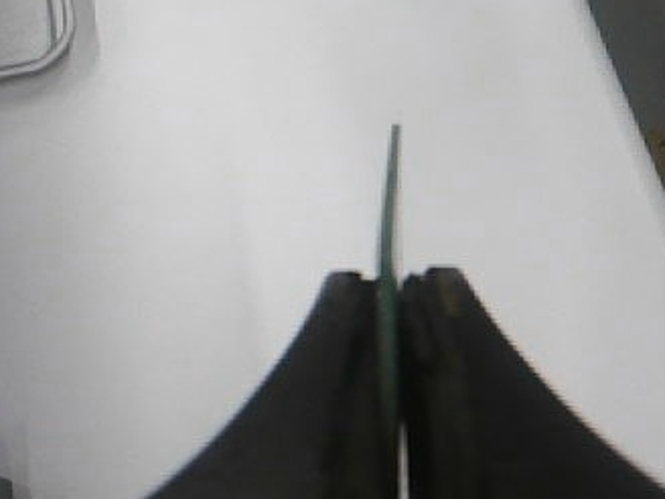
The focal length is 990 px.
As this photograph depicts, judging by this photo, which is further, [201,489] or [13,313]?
[13,313]

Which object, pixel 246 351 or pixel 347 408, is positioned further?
pixel 246 351

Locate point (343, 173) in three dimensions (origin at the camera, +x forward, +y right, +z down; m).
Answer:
(0.333, 0.004, -0.025)

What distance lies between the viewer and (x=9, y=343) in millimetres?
324

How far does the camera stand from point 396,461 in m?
0.10

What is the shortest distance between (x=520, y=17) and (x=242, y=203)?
11.9 centimetres

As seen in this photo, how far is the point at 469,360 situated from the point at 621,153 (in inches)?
9.84

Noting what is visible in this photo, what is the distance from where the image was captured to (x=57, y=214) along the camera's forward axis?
337mm

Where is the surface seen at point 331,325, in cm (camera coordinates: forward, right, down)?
(10.6, 0.0, 0.8)

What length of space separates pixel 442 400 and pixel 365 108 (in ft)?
0.84

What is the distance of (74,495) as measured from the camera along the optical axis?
0.31m

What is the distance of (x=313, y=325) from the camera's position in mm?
106

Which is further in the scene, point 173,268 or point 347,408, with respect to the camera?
point 173,268

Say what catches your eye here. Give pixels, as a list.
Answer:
- board (392,193)

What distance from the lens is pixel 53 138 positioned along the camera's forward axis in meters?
0.35

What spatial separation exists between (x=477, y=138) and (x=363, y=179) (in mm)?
41

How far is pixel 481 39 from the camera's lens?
0.35 meters

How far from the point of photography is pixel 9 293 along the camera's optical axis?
33.0 centimetres
